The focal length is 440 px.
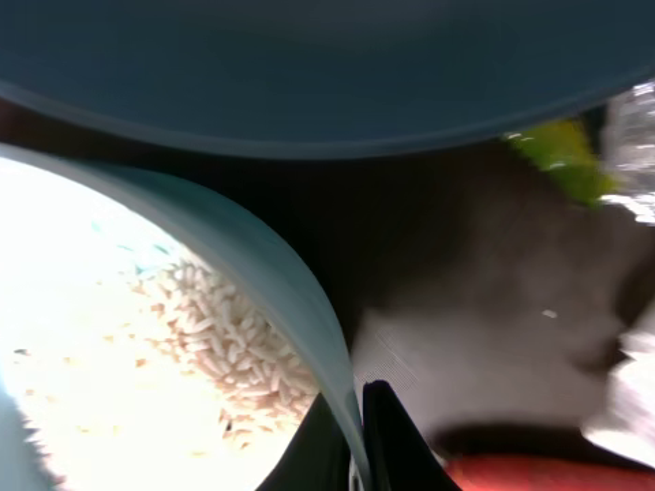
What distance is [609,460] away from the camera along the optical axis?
118 mm

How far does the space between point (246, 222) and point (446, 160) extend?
5.0 cm

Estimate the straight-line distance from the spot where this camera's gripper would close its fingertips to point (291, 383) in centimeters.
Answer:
1.8

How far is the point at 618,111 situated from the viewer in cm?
9.2

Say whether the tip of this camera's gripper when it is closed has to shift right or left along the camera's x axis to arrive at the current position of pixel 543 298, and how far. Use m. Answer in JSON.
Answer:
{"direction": "right", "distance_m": 0.050}

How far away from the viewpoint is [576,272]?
10.8 centimetres

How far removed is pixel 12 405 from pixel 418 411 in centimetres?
10.2

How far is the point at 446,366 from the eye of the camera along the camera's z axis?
11.9 cm

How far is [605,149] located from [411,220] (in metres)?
0.05

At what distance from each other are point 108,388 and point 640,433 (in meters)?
0.13

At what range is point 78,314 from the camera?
107 mm

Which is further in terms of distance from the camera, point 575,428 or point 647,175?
point 575,428

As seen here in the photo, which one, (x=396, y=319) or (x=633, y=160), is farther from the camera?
(x=396, y=319)

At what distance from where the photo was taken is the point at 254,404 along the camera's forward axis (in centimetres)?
10.6

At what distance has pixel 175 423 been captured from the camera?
10.8 cm

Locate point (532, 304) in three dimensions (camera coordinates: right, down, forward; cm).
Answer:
(5.3, 1.5, 11.1)

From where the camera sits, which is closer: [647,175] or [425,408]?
[647,175]

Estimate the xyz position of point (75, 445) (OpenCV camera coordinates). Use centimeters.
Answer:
(-6.1, 4.9, 11.1)

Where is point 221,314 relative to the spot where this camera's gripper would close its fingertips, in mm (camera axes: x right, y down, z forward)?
(-30, -18, 9)

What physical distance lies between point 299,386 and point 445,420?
0.152ft

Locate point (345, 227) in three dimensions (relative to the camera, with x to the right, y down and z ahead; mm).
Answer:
(5, -5, 111)

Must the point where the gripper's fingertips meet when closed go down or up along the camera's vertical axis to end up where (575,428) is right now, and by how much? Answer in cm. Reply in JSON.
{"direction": "down", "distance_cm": 1.8}

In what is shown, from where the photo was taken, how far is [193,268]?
0.10m

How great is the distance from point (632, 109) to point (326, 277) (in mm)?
80

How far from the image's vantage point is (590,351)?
0.11 metres
